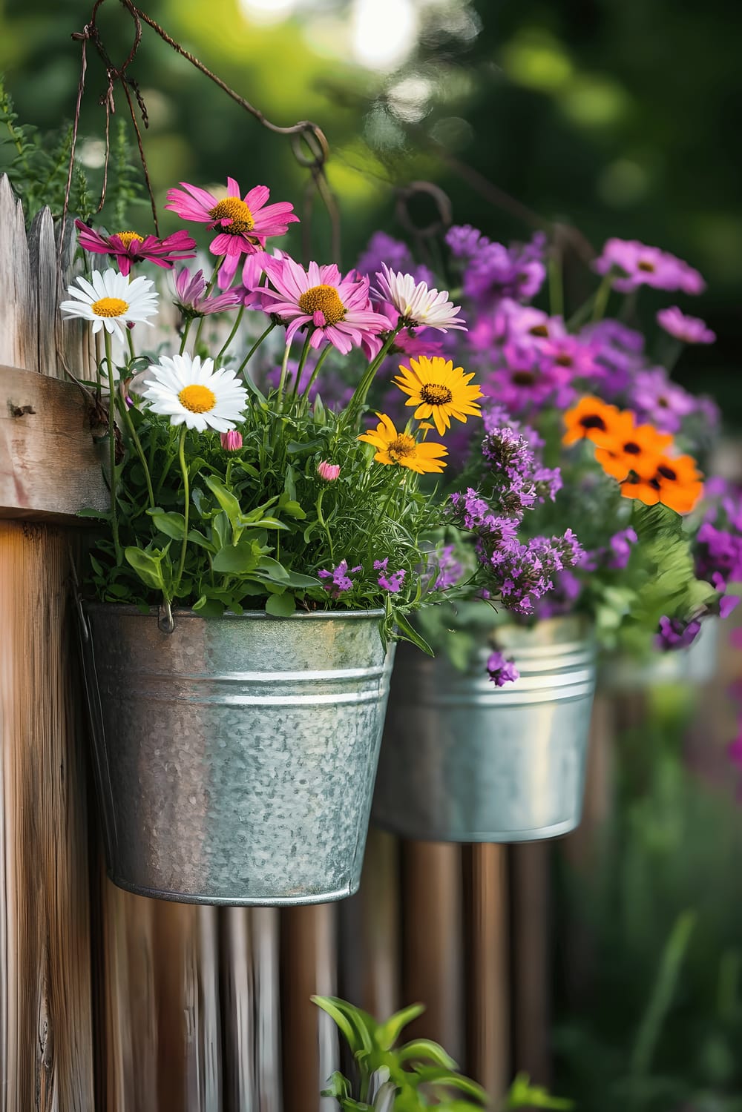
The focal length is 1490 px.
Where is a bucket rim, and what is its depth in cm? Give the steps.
Pixel: (234, 617)
Edge pixels: (82, 606), (383, 615)
Size in the image = sqrt((383 - 82)^2 + (615 - 606)^2) = 301 px
Real size ≈ 18.8 cm
Distance from the camera = focal length * real size / size in the image = 1490 * 18.8 / 301 = 93.1 cm
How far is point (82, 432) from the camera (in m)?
0.973
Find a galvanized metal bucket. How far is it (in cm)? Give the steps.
Pixel: (235, 752)
Edge pixels: (135, 607), (329, 898)
Size in the image = sqrt((329 - 135)^2 + (898 - 607)^2) = 350 px
Real size ≈ 22.2 cm
Distance from the camera = focal length * real size / size in the image = 1490 * 22.2 / 350 = 94.5 cm
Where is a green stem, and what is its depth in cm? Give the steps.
Pixel: (113, 439)
Edge pixels: (106, 331), (117, 562)
Size in the image = sqrt((117 - 106)^2 + (562 - 331)^2) = 231 px
Real size ≈ 14.8 cm
Distance from the camera = focal length * real size / size in the image = 1490 * 14.8 / 231 = 95.5 cm
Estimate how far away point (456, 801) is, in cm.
123.6
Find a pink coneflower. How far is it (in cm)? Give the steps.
Pixel: (234, 219)
Edge pixels: (168, 202), (286, 231)
Size in the image = sqrt((286 - 168)^2 + (231 - 202)^2) = 122 px
Real size ≈ 7.5 cm
Distance from the camera = focal length * real size / size in the image = 1490 * 7.5 / 122 = 91.6 cm
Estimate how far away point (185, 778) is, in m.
0.940
